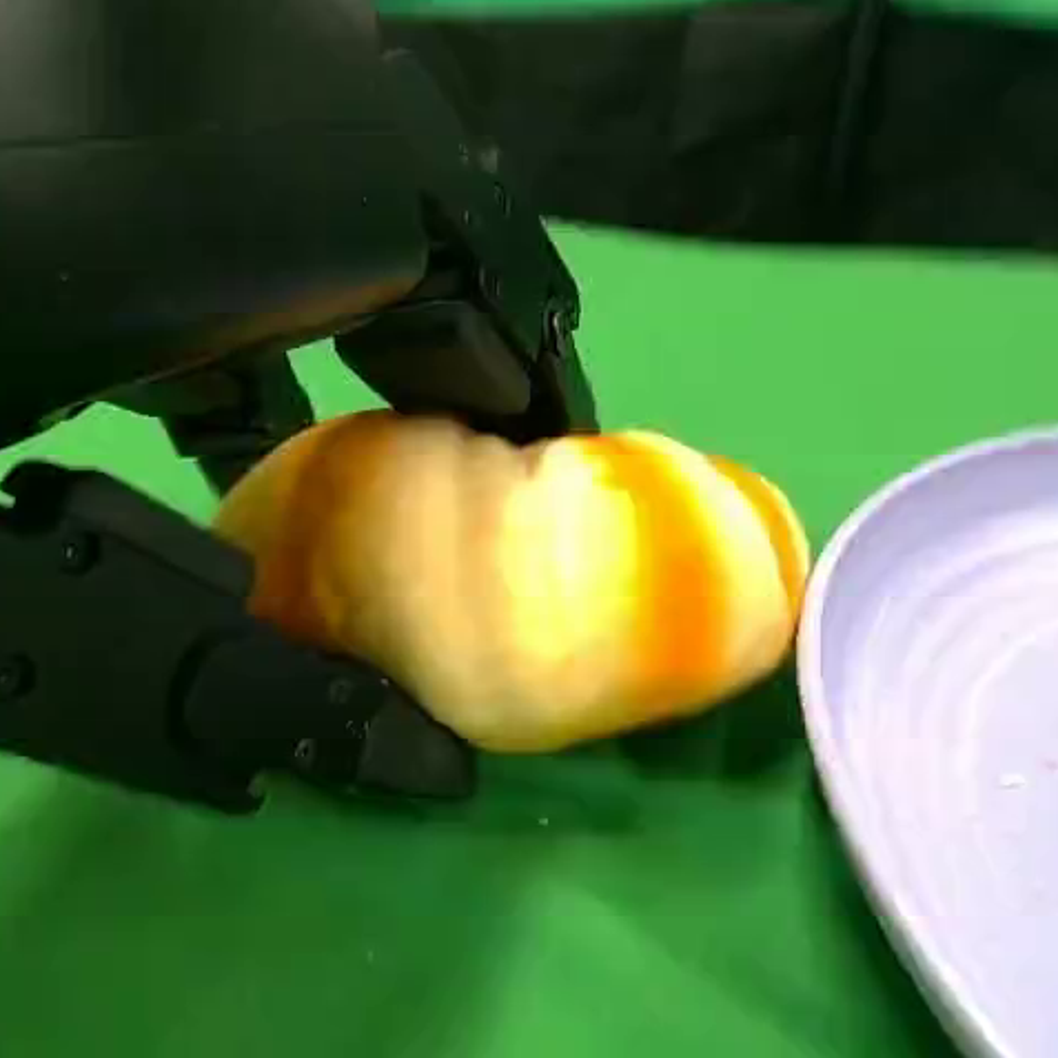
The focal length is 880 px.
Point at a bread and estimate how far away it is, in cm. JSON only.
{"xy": [533, 575], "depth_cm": 11.9}
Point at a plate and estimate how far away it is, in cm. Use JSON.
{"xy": [999, 750], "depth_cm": 13.6}
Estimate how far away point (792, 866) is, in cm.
12.4
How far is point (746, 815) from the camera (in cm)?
13.1
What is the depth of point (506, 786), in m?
0.139
